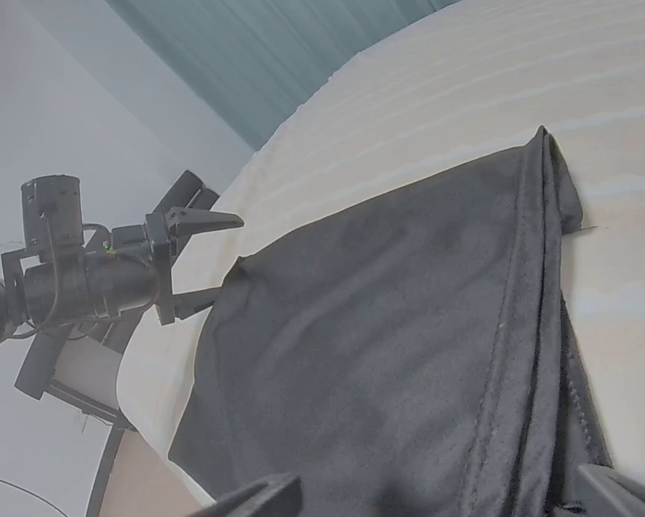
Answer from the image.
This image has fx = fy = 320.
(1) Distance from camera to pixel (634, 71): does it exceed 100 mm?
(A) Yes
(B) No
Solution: A
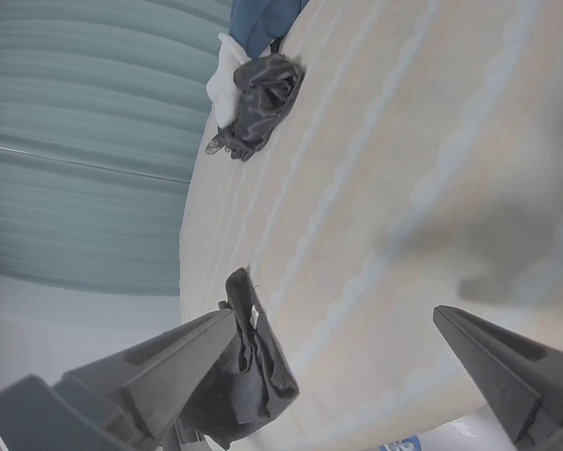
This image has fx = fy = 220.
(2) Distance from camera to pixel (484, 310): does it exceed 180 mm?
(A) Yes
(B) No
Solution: B
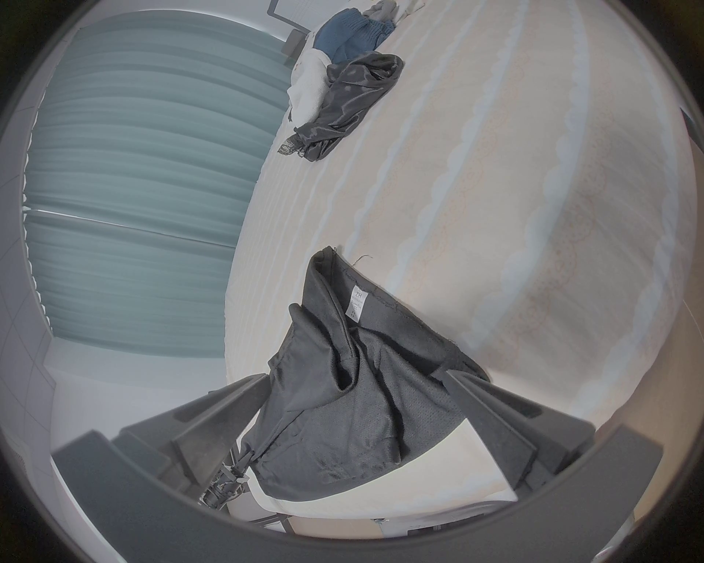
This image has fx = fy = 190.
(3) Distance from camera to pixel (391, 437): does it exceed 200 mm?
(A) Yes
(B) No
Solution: B
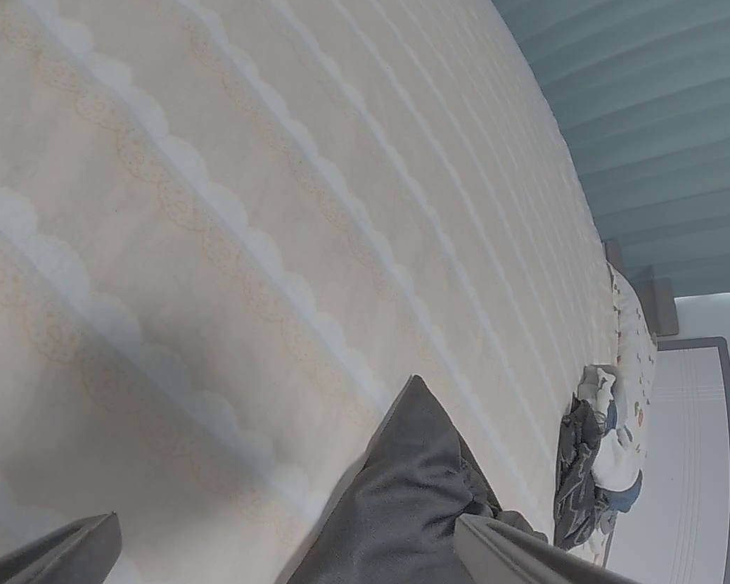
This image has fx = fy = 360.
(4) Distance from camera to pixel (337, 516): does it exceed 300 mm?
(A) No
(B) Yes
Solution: A
